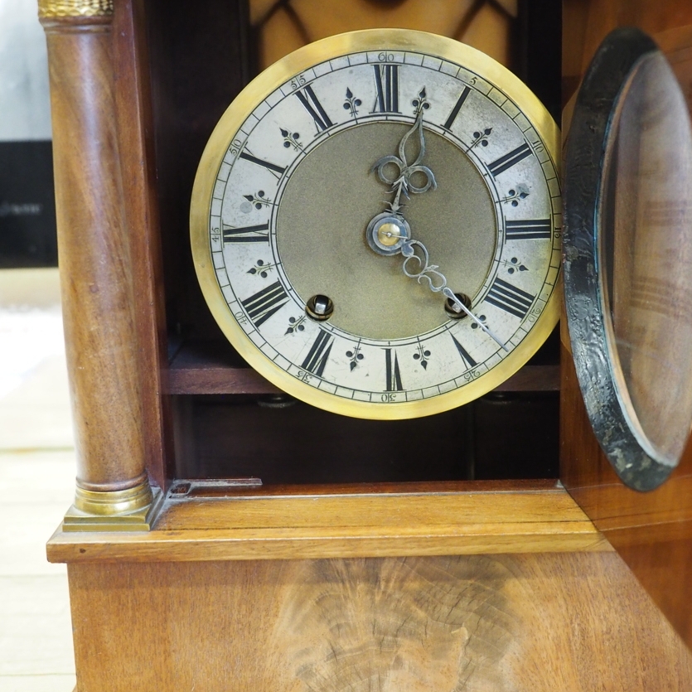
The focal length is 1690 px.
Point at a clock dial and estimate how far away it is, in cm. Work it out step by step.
Location: (382, 225)
Opposite edges: (375, 31), (389, 415)
Size in the image = √((389 − 375)² + (415 − 31)²) = 384 px
Actual size ≈ 16.1 cm
Distance from the camera = focal length × actual size ÷ size in the image = 1690 × 16.1 ÷ 384 = 70.9 cm
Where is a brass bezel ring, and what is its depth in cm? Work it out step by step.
Location: (225, 141)
Opposite edges: (362, 29), (362, 418)
Size in the image = 418 − 29 = 389 px
Actual size ≈ 16.0 cm
Distance from the camera = focal length × actual size ÷ size in the image = 1690 × 16.0 ÷ 389 = 69.5 cm
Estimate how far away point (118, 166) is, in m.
0.656
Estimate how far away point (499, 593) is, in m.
0.677
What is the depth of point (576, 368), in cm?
68.5
